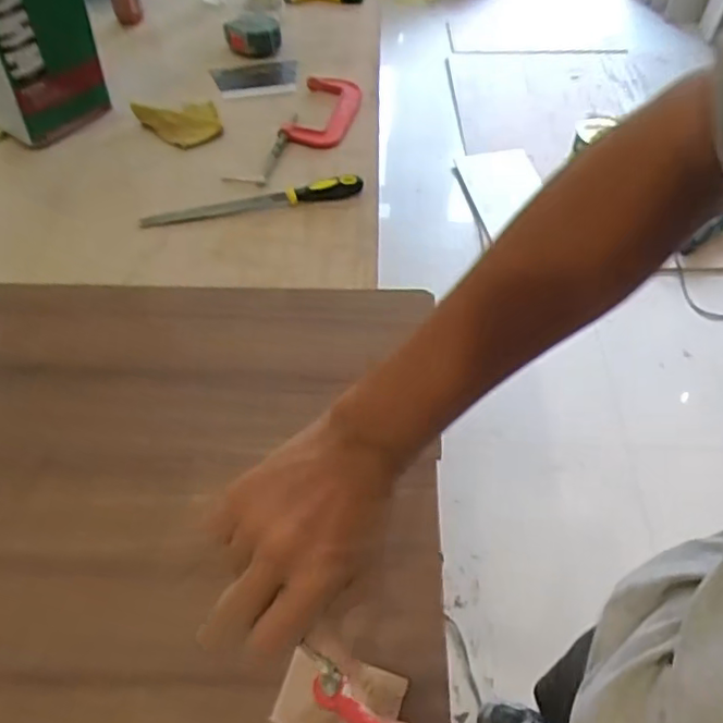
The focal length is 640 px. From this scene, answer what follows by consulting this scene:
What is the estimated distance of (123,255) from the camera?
83.5cm

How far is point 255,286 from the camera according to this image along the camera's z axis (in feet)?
2.60

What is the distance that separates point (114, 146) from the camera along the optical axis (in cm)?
94.6

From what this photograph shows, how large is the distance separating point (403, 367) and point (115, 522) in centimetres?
35.7

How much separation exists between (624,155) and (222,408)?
0.47m

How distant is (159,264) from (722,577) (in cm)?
70.0

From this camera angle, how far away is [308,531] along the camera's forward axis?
0.34 meters

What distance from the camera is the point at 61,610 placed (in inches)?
21.29

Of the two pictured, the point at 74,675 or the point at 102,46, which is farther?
the point at 102,46

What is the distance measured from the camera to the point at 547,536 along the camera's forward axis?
1.40 metres

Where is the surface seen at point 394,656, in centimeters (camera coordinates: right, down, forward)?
(2.6, 23.4, 51.3)

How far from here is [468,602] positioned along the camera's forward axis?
51.33 inches

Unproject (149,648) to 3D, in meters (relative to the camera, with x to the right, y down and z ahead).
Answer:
(-0.173, 0.234, 0.525)

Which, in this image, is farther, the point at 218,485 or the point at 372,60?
the point at 372,60

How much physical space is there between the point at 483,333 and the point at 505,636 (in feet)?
3.51

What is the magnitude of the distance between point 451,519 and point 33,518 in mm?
993

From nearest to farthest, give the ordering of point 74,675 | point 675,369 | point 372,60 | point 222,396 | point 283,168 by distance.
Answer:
point 74,675, point 222,396, point 283,168, point 372,60, point 675,369

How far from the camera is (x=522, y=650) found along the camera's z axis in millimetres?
1241

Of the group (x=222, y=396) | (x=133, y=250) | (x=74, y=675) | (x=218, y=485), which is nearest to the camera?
(x=74, y=675)

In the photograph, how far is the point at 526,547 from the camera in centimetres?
138.7

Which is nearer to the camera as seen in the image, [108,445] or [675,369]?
[108,445]

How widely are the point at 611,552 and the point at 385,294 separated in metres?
0.92

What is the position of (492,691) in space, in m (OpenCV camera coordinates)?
(0.241, 0.607, 1.183)
